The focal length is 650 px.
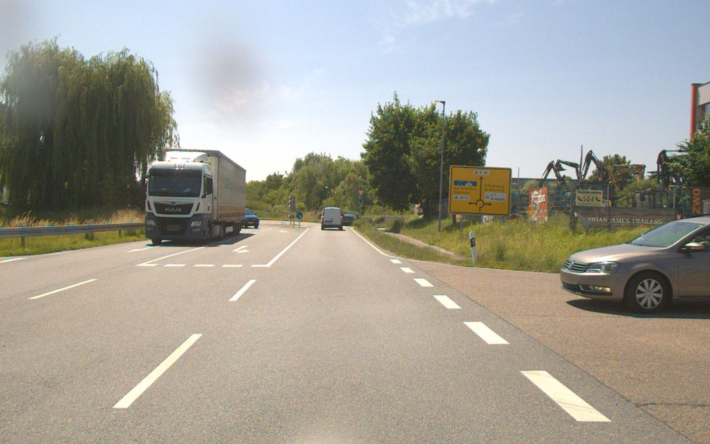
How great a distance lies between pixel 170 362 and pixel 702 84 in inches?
2717

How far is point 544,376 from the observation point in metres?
6.20

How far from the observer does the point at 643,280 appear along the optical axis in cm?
927

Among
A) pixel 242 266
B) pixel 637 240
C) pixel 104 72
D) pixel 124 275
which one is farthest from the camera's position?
pixel 104 72

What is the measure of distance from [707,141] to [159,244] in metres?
22.5

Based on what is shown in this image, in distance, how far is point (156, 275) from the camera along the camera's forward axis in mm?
14640

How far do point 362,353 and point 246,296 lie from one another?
191 inches

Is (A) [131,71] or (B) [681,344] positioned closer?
(B) [681,344]

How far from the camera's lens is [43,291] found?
11.8m

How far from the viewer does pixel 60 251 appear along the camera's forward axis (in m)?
22.1

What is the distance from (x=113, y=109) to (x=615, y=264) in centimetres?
4679

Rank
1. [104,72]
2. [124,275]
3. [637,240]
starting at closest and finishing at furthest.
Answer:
[637,240], [124,275], [104,72]

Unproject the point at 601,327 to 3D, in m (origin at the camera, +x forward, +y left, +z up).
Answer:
(8.66, -3.24, -1.32)

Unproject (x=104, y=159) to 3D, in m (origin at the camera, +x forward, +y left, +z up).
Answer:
(50.19, 19.33, 4.61)

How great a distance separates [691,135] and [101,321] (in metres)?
25.0

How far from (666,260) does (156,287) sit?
8873mm

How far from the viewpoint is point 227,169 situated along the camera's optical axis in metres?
32.7

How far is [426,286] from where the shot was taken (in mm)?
13081

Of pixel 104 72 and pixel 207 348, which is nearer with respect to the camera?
pixel 207 348

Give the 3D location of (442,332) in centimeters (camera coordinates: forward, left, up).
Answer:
(829, -110, -133)

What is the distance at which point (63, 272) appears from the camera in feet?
50.8

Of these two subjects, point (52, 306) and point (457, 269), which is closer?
point (52, 306)

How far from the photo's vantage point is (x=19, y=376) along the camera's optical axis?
5991mm
